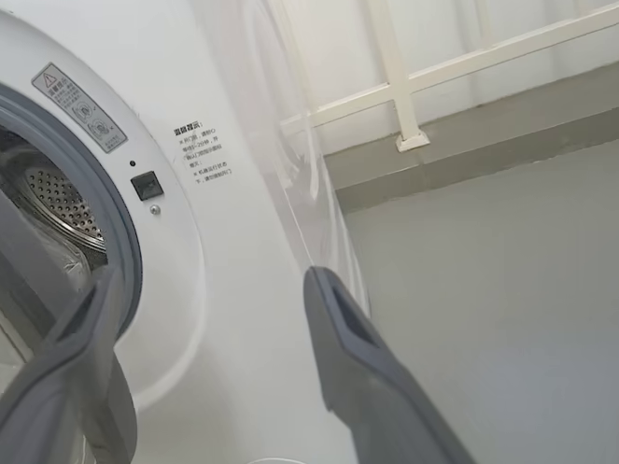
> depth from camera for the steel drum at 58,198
~38.3 centimetres
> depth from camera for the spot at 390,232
~102.6 centimetres
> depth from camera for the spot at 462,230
~96.0 centimetres
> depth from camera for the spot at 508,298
~77.6 centimetres
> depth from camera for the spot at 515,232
~91.1 centimetres
